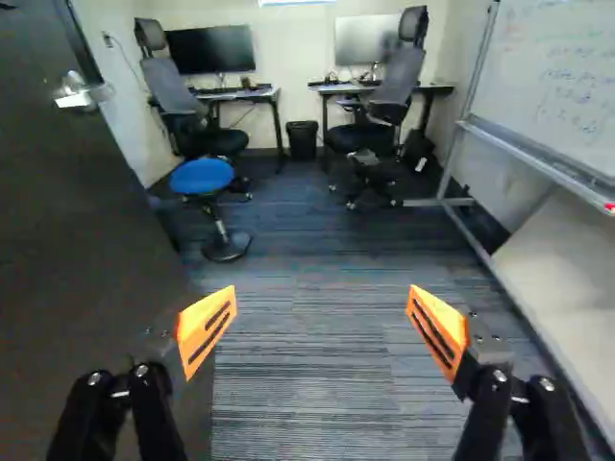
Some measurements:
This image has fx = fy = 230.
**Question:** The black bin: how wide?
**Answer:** About 0.319 m.

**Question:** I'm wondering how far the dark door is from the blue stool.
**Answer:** Around 0.834 m, point to point.

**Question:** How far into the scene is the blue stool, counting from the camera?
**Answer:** 1.186 m, roughly.

